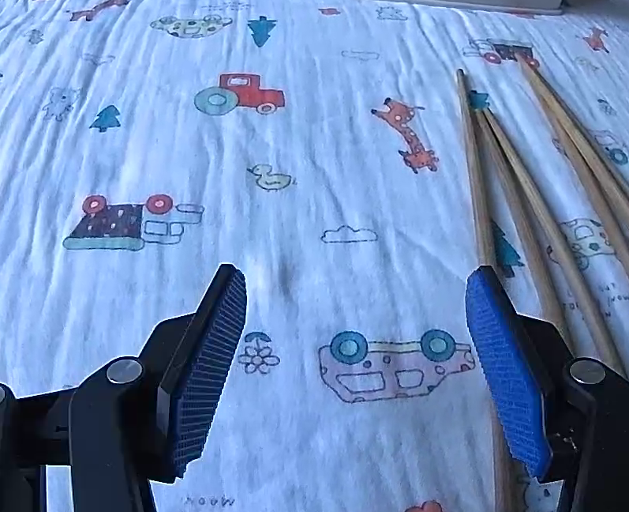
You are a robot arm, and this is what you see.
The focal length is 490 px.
If I'm looking through this camera, how far away is pixel (581,354)? (in inches) Tell me briefly.
Pixel (581,354) lies at roughly 6.7 inches from the camera.
Pixel (60,242) or pixel (458,501): which one is nearer the camera? Tell me briefly.
Comparing pixel (60,242) and pixel (458,501), the smaller distance from the camera belongs to pixel (458,501).
How far is pixel (41,197) from me, looking through this camera? (in inches) Tell me briefly.
The depth of pixel (41,197) is 7.5 inches.
How far away does pixel (308,378) sit from the point where this was shot? (in inches) Tell me briefly.
The distance from the camera to pixel (308,378) is 6.4 inches.
am i right that pixel (523,42) is further from camera than pixel (496,493)
Reply YES or NO.
YES
how far is pixel (581,354) from pixel (496,493) in real life
(in inches) Tell me briefly.
The estimated distance from pixel (581,354) to pixel (496,493) is 2.6 inches.
Tell me the distance between pixel (308,378) and pixel (523,42). (in inches) Tell me briefly.
The Euclidean distance from pixel (308,378) to pixel (523,42) measures 10.5 inches.
